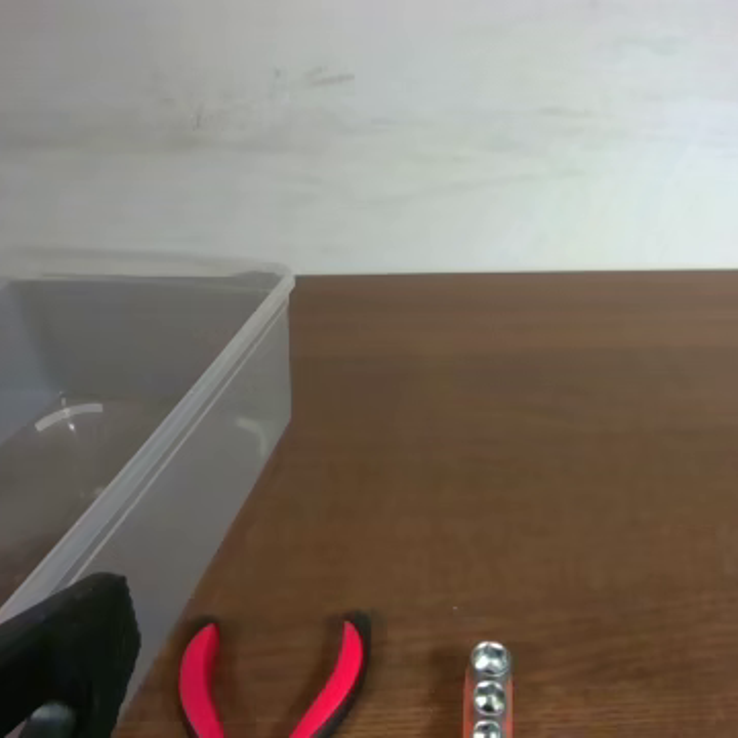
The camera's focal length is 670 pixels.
Prompt: What move in the plane perpendicular to the gripper's axis makes the tool tip face the pliers at (343, 673) head-on? Tell me briefly.
Response: About 43 millimetres left and 148 millimetres down.

